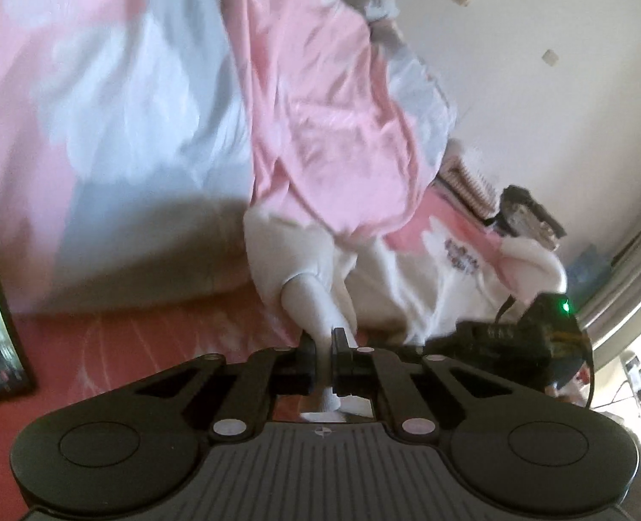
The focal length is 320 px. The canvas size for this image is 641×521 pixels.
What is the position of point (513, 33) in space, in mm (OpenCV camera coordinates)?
(1030, -1219, 1158)

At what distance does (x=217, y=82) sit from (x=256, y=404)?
0.654ft

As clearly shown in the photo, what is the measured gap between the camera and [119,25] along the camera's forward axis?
115 millimetres

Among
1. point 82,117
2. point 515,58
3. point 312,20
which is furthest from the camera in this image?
point 515,58

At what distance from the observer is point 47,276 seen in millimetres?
121

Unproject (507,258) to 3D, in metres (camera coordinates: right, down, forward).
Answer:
(0.446, -0.005, 0.673)

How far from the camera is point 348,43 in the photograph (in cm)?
43.4

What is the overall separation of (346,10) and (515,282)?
667 millimetres

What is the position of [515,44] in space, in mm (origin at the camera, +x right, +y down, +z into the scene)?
(1043, -1163, 1187)

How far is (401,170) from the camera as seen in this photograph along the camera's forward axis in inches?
20.43

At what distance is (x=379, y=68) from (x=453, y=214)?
0.439 meters

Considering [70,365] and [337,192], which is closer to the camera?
[70,365]

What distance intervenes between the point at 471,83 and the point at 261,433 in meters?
1.855

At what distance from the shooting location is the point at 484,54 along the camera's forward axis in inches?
50.69

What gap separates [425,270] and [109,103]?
413 millimetres

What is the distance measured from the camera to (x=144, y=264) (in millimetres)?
172

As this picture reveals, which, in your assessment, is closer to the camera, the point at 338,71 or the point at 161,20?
the point at 161,20

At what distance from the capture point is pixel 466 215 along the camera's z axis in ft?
2.762

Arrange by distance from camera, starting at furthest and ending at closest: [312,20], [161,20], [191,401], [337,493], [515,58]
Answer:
[515,58] > [312,20] > [161,20] > [191,401] > [337,493]

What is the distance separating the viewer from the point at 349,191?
368mm

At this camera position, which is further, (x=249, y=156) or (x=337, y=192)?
(x=337, y=192)

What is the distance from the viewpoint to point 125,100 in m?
0.128

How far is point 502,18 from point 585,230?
1.347m
